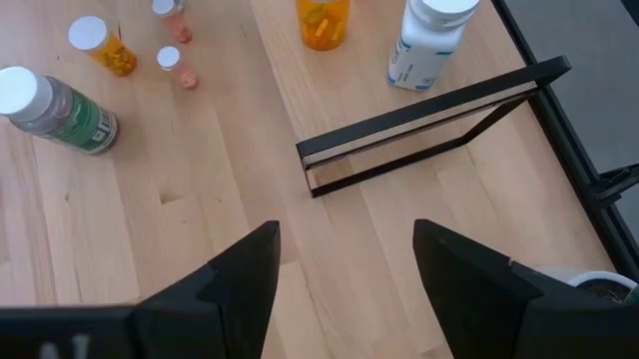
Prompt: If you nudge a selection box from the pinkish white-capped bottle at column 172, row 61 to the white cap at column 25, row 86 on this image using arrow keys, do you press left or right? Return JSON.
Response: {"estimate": "left"}

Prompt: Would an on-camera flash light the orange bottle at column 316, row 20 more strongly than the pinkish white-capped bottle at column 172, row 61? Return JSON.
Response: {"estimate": "yes"}

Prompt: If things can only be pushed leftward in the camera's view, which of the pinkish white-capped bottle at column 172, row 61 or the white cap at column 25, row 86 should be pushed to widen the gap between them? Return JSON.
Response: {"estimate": "the white cap"}

